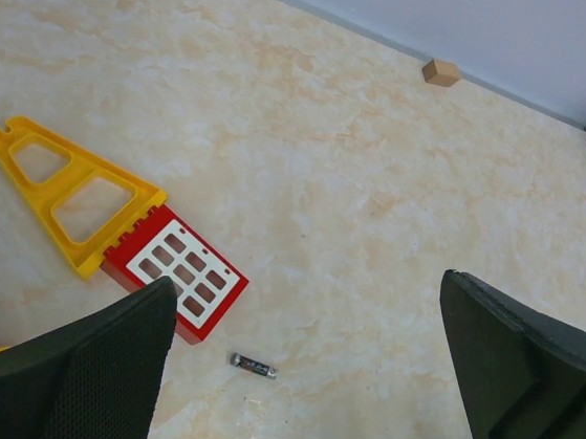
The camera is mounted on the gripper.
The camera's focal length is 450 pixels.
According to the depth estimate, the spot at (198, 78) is 18.4 inches from the camera.
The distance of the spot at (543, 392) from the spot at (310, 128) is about 18.0 inches.
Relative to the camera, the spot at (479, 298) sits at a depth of 4.6 inches.
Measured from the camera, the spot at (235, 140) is 18.3 inches away.
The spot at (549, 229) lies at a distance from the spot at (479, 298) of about 26.3 inches.
